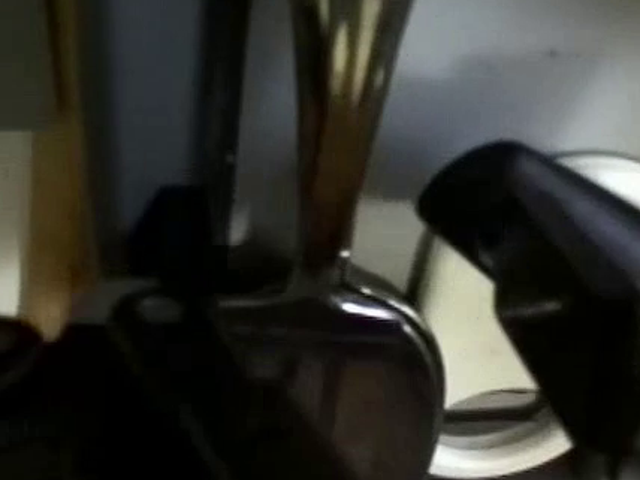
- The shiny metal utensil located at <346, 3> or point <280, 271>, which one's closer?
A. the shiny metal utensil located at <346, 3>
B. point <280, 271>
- A.
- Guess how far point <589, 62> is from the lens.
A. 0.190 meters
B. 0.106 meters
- A.
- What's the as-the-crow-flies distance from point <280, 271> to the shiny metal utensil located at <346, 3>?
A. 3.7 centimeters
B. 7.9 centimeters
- B.
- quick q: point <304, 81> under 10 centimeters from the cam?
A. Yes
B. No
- B.
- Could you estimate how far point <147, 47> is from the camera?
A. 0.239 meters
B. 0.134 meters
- B.
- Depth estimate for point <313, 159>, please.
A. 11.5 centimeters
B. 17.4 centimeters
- B.
